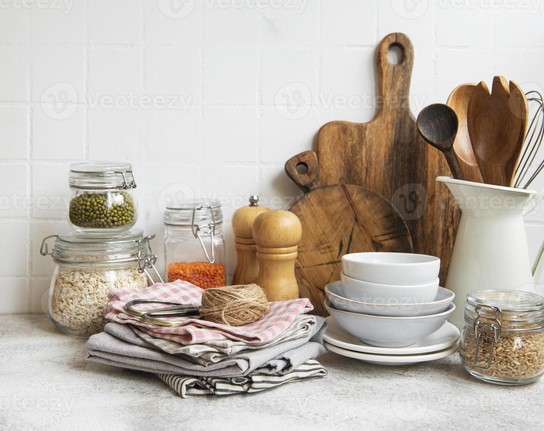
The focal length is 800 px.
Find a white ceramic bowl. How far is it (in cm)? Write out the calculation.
Pixel: (388, 326)
Edge pixels: (332, 318), (439, 328)
Size in the image = √((439 − 332)² + (328 − 318)²) = 107 px
True size ≈ 14.7 cm
Depth = focal length × true size ÷ size in the image = 800 × 14.7 ÷ 107 = 109.9 cm
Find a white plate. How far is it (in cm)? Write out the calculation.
Pixel: (415, 348)
Edge pixels: (323, 338), (457, 341)
Size in the image = √((457 − 323)² + (341 − 338)²) = 134 px
True size ≈ 19.0 cm
Depth = focal length × true size ÷ size in the image = 800 × 19.0 ÷ 134 = 113.4 cm
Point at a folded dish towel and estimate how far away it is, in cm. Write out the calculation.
Pixel: (186, 365)
Edge pixels: (88, 353), (322, 353)
Size in the image = 322 − 88 = 234 px
True size ≈ 31.0 cm
Depth = focal length × true size ÷ size in the image = 800 × 31.0 ÷ 234 = 106.0 cm
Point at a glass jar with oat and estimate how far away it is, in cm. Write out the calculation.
Pixel: (95, 275)
Edge pixels: (49, 314), (153, 235)
Size in the image = √((153 − 49)² + (314 − 235)²) = 131 px
True size ≈ 20.4 cm
Depth = focal length × true size ÷ size in the image = 800 × 20.4 ÷ 131 = 124.6 cm
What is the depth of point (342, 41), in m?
1.364
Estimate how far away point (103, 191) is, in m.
1.260
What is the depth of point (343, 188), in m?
1.340
